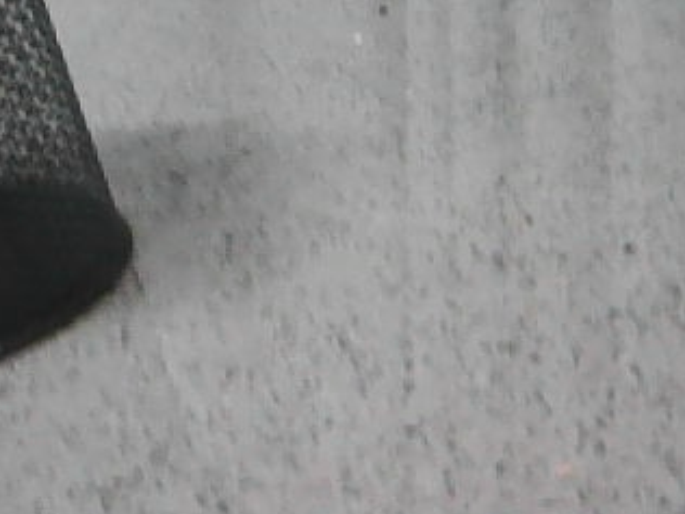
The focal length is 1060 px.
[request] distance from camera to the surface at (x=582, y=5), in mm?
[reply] 371
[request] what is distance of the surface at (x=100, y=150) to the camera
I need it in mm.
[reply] 326
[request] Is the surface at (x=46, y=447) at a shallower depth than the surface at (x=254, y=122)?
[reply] yes
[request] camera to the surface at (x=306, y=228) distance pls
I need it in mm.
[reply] 271
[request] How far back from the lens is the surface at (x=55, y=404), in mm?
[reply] 228
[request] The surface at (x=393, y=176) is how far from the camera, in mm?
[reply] 287
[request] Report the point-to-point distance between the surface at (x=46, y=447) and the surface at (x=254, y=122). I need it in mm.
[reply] 141
